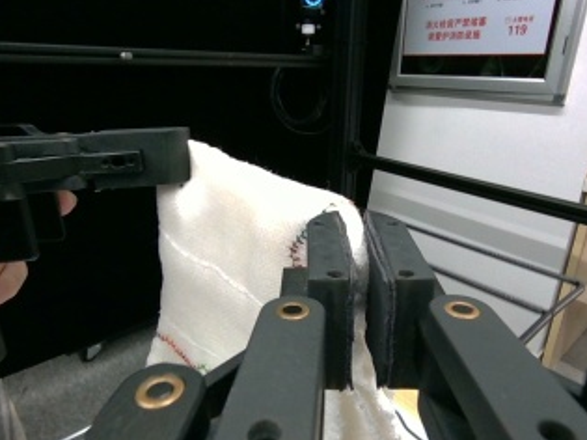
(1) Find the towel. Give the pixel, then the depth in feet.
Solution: (230, 248), 0.6 feet
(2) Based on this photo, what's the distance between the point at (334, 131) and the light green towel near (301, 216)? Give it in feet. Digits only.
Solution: light green towel not visible
